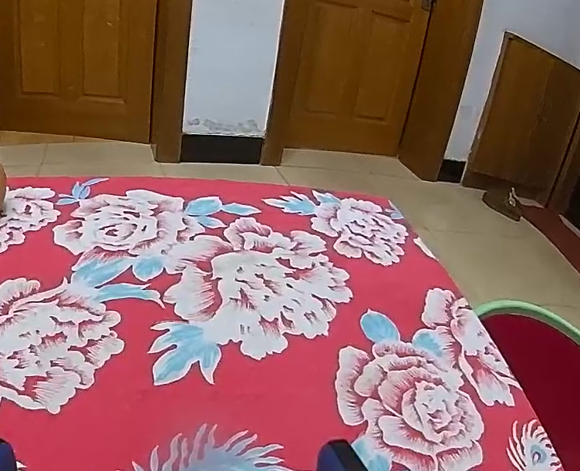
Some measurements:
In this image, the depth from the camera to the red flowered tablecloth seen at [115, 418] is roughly 0.8 feet.
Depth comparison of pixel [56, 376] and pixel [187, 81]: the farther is pixel [187, 81].
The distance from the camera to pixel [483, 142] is 7.9 feet.
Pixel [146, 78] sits 6.2 feet from the camera.
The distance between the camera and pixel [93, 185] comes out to 1.5 feet.
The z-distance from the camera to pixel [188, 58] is 5.7 feet.
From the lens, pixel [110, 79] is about 6.2 feet away.
